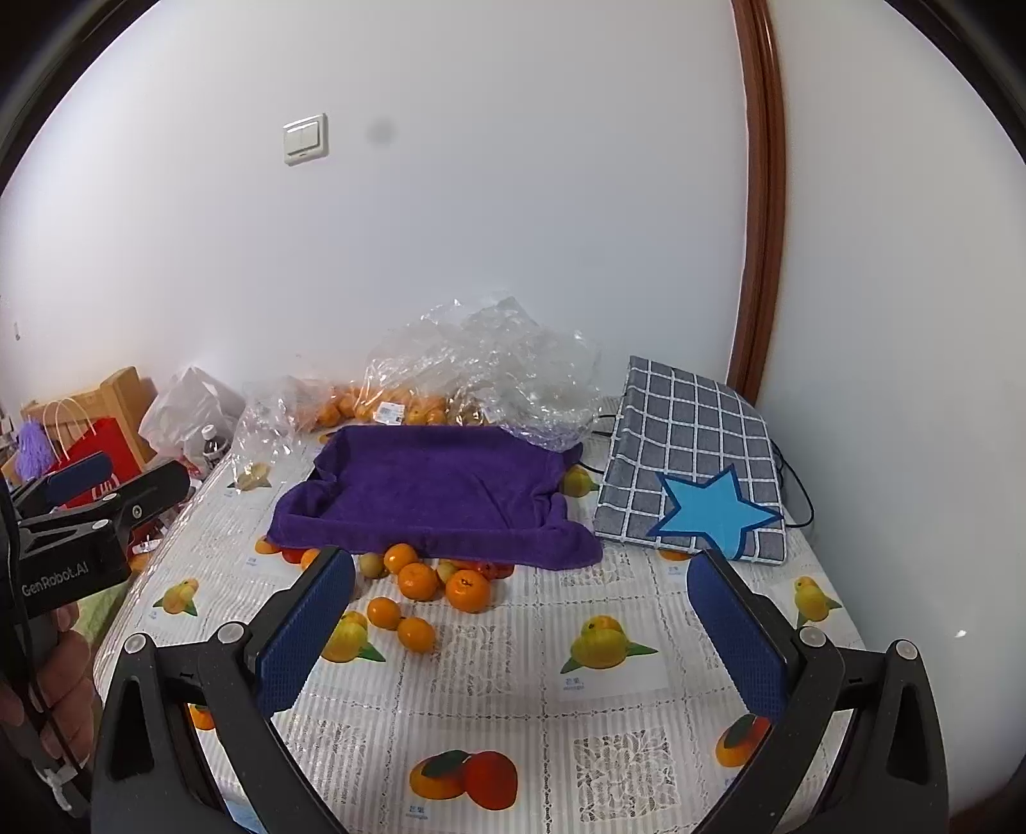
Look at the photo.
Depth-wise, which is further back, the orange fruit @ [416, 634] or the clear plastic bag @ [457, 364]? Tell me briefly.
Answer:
Looks like the clear plastic bag.
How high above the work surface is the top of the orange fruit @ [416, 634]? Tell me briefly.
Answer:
It reaches 0.025 m.
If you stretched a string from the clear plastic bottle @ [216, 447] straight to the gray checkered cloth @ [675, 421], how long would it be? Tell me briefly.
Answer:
Roughly 0.808 m.
